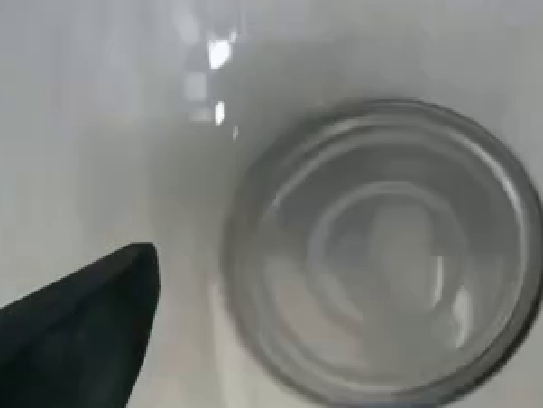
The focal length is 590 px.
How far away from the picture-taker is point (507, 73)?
0.176m

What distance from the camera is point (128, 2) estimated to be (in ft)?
0.587

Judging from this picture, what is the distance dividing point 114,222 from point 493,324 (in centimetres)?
12.7

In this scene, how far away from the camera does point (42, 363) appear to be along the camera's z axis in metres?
0.075

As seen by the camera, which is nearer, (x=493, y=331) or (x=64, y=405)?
(x=64, y=405)

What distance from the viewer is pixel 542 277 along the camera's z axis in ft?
0.611

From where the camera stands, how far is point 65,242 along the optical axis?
0.193 metres

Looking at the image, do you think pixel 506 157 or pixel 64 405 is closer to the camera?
pixel 64 405

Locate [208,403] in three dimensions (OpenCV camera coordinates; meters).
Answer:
(-0.020, 0.065, 0.200)

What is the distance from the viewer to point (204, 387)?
0.654 ft

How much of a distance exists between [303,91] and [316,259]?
2.09 inches

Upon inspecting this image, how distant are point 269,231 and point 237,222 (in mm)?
11

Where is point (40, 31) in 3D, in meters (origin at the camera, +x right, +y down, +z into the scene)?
(-0.068, -0.052, 0.182)

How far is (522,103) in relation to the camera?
0.581ft

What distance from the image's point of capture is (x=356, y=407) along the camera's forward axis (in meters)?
0.198

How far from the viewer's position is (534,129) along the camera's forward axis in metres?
0.178

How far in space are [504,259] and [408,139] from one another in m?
0.050

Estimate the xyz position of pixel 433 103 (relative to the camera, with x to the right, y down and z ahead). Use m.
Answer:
(0.051, -0.031, 0.179)

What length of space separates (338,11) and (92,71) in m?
0.076

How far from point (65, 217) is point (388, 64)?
0.365ft
